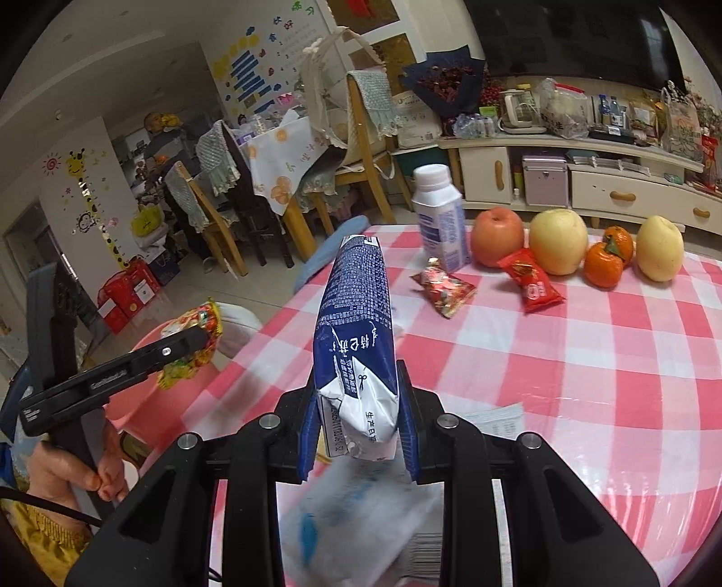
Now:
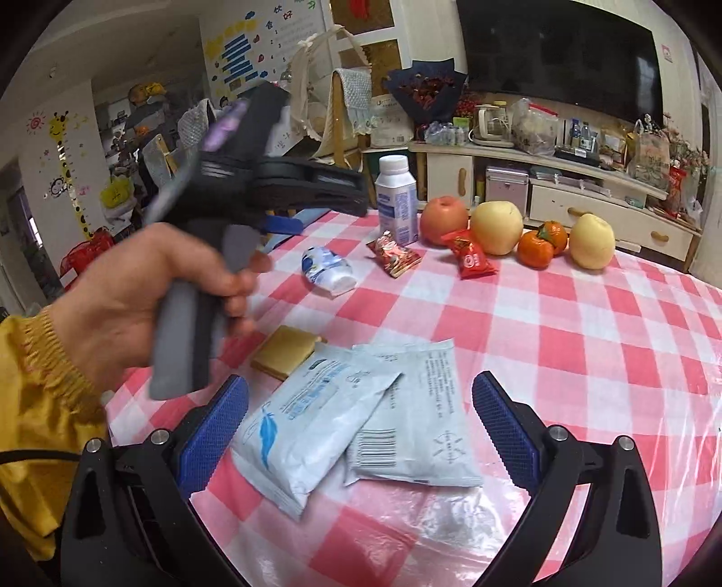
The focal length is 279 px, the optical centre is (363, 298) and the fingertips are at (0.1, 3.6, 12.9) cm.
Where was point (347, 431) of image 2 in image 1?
[397, 547]
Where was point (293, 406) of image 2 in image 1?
[334, 509]
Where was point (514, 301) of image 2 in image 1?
[586, 339]
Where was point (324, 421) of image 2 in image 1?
[372, 533]
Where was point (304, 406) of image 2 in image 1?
[347, 511]
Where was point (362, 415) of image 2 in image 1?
[416, 523]
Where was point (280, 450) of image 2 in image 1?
[322, 562]
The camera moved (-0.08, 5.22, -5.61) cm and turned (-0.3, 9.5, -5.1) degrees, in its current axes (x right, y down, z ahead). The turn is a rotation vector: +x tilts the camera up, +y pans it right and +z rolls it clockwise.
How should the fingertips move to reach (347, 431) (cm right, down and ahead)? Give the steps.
In image 1: (397, 547)
Lens distortion: too large to triangulate
Estimated depth ~ 17.2 cm
Right of the camera ~ -1.0 cm
Down from the camera ~ 8.9 cm
From the fingertips = (right, down, depth) - fingertips = (-1.0, 8.9, 17.2) - (0.1, 3.6, 12.9) = (-1.1, 5.3, 4.3) cm
Between the fingers? no
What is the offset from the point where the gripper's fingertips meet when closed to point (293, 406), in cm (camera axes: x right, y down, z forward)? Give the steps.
In image 1: (334, 509)
Lens distortion: too large to triangulate
Estimated depth ~ 19.1 cm
Right of the camera ~ -5.2 cm
Down from the camera ~ 8.0 cm
From the fingertips = (right, down, depth) - fingertips = (-5.2, 8.0, 19.1) - (0.1, 3.6, 12.9) = (-5.3, 4.4, 6.2) cm
Between the fingers? no
